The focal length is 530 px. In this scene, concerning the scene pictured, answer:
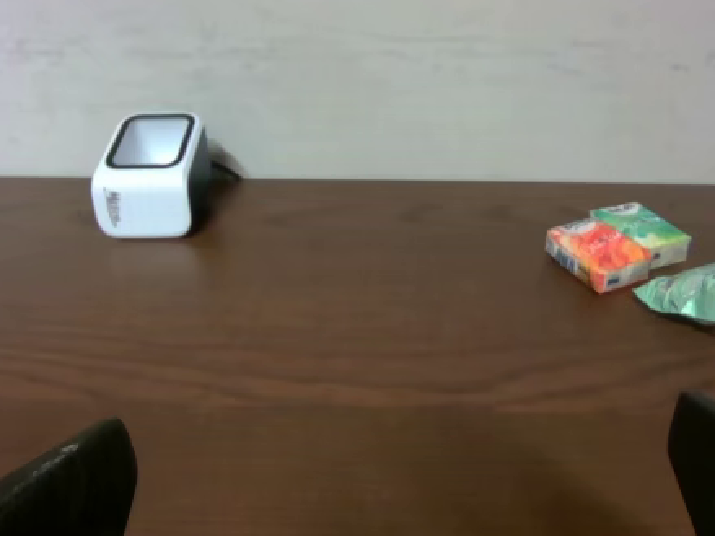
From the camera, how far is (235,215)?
54.2cm

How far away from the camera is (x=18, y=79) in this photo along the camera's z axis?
0.572 metres

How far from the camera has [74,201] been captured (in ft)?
1.904

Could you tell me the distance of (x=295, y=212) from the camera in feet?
1.790

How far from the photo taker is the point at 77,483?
81 mm

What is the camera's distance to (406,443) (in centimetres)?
29.8

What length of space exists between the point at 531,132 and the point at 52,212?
1.670 ft

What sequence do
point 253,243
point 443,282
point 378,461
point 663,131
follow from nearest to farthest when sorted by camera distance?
point 378,461 → point 443,282 → point 253,243 → point 663,131

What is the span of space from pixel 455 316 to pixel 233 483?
19.2 cm

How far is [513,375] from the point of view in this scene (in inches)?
13.32

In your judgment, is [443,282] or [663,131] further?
[663,131]

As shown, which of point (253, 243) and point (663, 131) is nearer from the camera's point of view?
point (253, 243)

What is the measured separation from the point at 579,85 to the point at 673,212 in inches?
6.42

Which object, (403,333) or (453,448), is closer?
(453,448)

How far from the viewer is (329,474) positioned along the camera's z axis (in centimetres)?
28.4

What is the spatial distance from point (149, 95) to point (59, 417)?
369mm

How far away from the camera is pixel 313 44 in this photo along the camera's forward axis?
0.527 meters

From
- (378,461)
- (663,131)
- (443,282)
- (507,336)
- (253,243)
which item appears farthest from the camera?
(663,131)

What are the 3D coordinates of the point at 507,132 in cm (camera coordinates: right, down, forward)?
(16.2, -14.6, 55.9)

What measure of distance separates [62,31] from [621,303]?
58.5 centimetres

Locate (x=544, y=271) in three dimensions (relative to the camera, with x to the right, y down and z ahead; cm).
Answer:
(16.0, 0.3, 44.1)

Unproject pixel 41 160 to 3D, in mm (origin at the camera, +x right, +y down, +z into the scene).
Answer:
(-362, -124, 621)

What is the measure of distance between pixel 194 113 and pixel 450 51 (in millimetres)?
278
